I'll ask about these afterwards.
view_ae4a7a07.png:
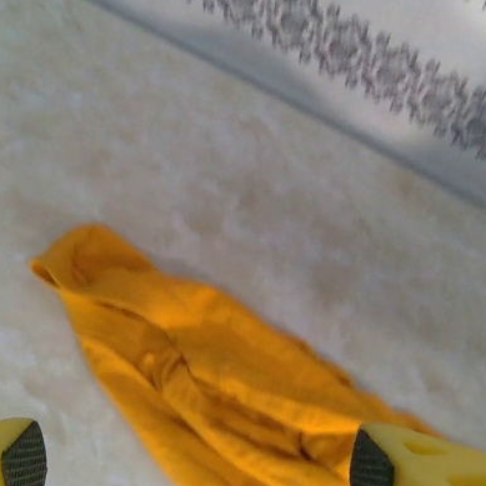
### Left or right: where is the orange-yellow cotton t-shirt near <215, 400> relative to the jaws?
Right.

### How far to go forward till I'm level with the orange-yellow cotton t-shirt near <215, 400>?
20.5 centimetres.

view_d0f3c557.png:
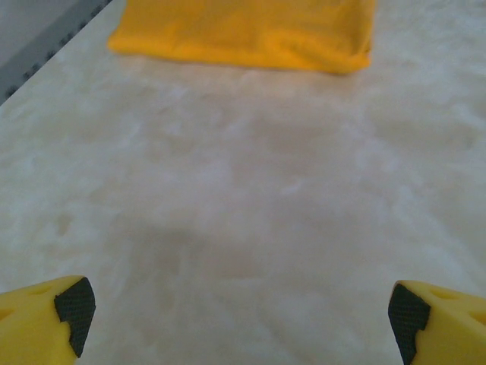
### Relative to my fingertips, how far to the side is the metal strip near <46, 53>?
18.1 centimetres left.

